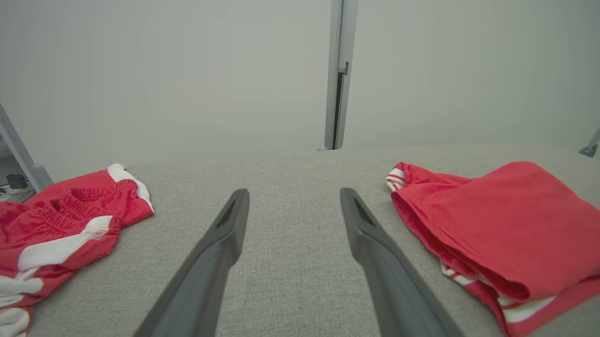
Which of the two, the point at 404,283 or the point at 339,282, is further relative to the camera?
the point at 339,282

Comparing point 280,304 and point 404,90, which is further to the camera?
point 404,90

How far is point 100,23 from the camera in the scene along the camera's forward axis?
1.820 feet

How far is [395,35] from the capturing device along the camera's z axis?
2.084 feet

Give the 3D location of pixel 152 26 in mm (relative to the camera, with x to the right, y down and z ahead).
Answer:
(-382, -393, 574)

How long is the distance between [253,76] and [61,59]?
20.28 inches

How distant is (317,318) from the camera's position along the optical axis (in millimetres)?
179

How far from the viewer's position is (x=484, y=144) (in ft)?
1.63

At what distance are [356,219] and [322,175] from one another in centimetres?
27.7

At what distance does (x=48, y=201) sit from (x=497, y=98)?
1116 millimetres

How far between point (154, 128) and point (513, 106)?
47.21 inches

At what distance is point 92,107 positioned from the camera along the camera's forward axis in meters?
0.65

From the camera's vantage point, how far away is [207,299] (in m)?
0.06

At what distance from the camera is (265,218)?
272 mm

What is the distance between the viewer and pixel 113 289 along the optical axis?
0.20 meters

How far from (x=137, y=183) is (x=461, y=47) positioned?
88.1 centimetres

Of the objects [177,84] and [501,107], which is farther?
[501,107]

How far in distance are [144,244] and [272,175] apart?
0.19 metres

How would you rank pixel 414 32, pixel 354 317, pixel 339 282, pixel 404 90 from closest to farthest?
pixel 354 317 → pixel 339 282 → pixel 414 32 → pixel 404 90

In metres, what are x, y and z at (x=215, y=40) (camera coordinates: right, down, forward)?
(-0.227, -0.373, 0.608)

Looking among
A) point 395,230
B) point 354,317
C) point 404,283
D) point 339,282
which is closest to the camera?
point 404,283

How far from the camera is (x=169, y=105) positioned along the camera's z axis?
678 mm

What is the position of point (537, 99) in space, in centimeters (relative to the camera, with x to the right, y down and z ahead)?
(82.8, -27.5, 76.2)
